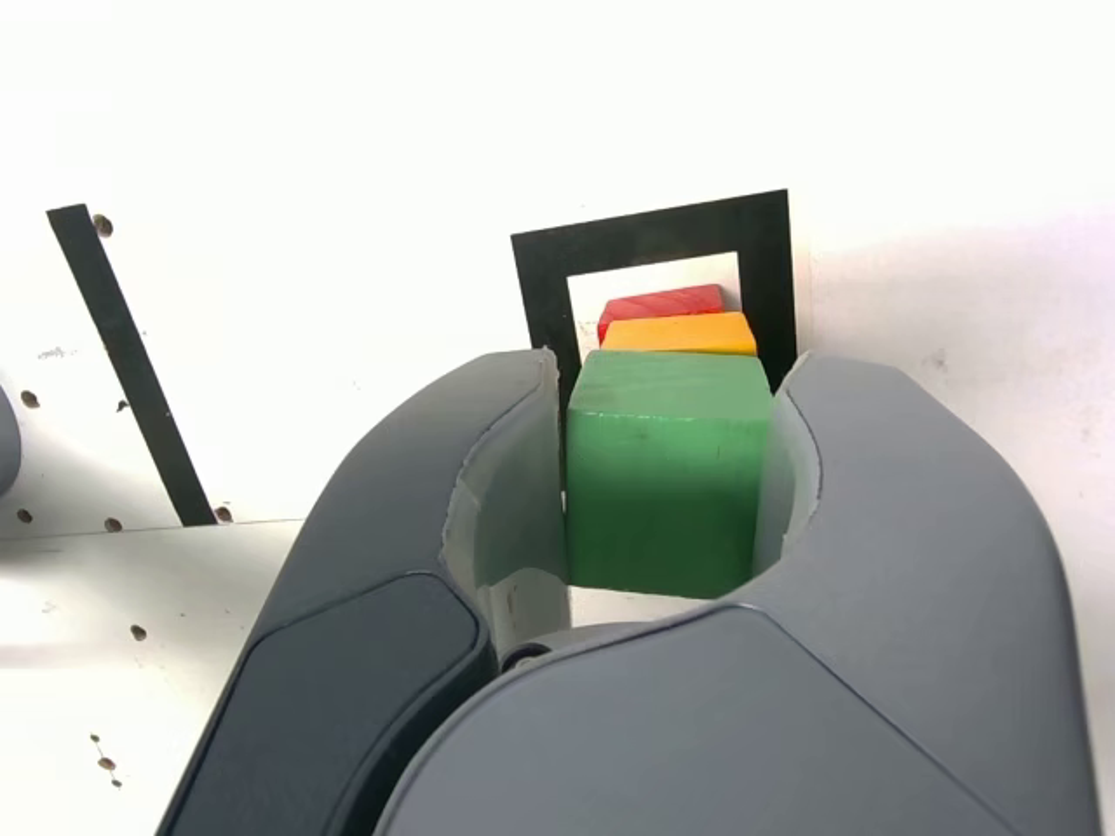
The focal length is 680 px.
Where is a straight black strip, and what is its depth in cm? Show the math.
Position in the image: (131, 356)
Endpoints: (65, 208), (200, 524)
Apparent size = sqrt((200 - 65)**2 + (524 - 208)**2) = 344 px
True size ~ 14.8 cm
Distance = focal length * true size / apparent size = 680 * 14.8 / 344 = 29.3 cm
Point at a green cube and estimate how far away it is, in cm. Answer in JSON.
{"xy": [669, 467], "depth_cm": 11.6}
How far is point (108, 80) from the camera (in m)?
0.253
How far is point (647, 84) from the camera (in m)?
0.223
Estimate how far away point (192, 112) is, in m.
0.252
